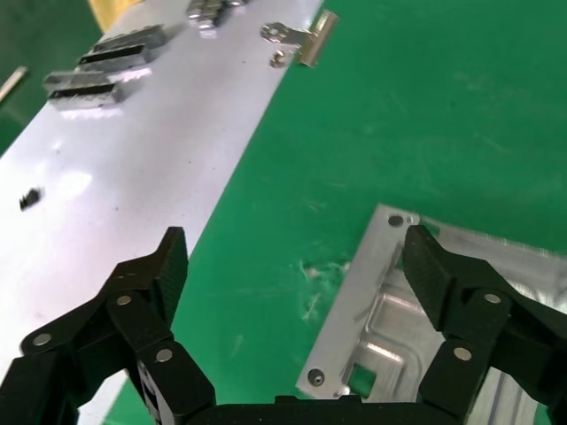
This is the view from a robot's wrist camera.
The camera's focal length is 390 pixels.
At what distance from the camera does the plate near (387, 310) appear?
roughly 20.7 centimeters

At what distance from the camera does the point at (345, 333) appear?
roughly 20.2 centimeters

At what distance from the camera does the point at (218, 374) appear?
roughly 21.4 centimeters

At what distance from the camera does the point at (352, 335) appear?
roughly 20.0 centimeters

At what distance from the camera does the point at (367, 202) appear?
roughly 24.8 centimeters

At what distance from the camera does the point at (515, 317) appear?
roughly 11.0 centimeters

